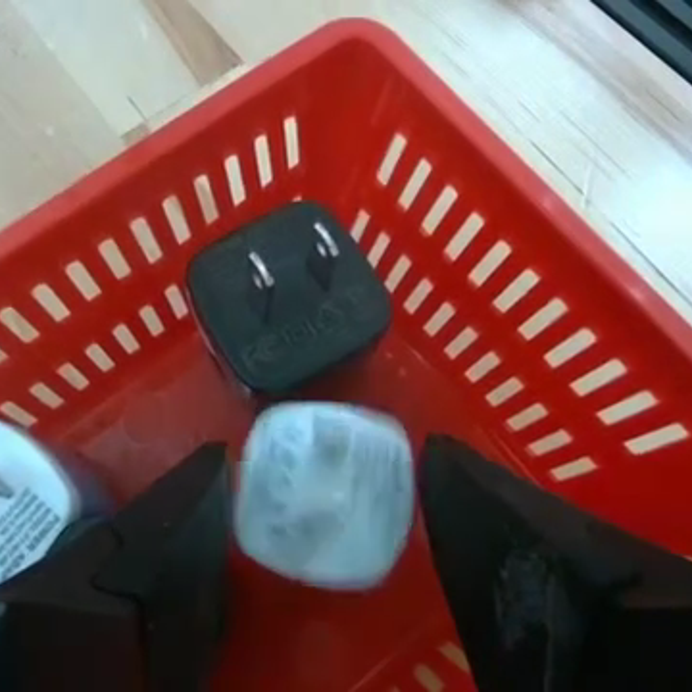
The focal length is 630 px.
- If you slide a card upward over the picture from the bottom, which of the blurred pale rounded charger or the black plug block seen at x=287, y=295 disappears sooner?
- The blurred pale rounded charger.
- Suppose the image is a map with north at the bottom. Is the blurred pale rounded charger north of the black plug block seen at x=287, y=295?
- Yes.
